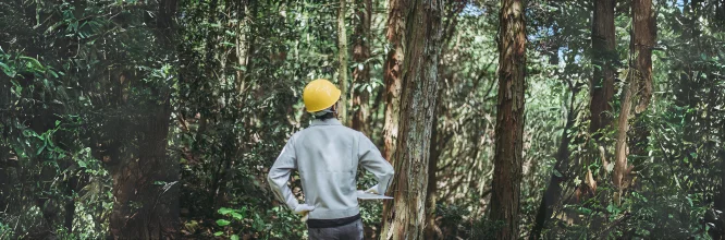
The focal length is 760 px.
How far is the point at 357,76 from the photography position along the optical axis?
8438mm

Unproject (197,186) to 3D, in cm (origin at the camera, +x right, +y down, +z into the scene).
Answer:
(-164, 66, 755)

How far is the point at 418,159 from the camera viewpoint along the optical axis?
5.02 meters

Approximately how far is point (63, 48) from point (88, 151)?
882 mm

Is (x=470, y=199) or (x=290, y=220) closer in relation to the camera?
(x=290, y=220)

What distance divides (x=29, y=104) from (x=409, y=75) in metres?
3.10

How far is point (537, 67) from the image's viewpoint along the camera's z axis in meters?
7.90

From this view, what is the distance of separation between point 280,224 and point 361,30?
2.21m

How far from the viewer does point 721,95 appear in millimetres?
7191

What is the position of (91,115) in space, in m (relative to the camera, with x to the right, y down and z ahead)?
(-2.28, -0.04, 6.38)

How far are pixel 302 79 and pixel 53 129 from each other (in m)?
2.50

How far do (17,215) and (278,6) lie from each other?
315cm

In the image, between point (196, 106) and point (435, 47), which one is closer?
point (435, 47)

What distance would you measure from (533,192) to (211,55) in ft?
11.8

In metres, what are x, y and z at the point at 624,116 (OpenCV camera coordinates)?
(2.54, -0.04, 7.35)

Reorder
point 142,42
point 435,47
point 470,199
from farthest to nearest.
1. point 470,199
2. point 142,42
3. point 435,47

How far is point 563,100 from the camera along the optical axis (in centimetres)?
775

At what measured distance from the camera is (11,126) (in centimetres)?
595

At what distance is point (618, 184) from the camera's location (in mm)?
7391

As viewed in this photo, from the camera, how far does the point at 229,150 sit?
747 centimetres

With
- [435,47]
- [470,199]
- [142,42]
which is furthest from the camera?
[470,199]

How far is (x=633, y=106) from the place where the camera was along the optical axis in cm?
732
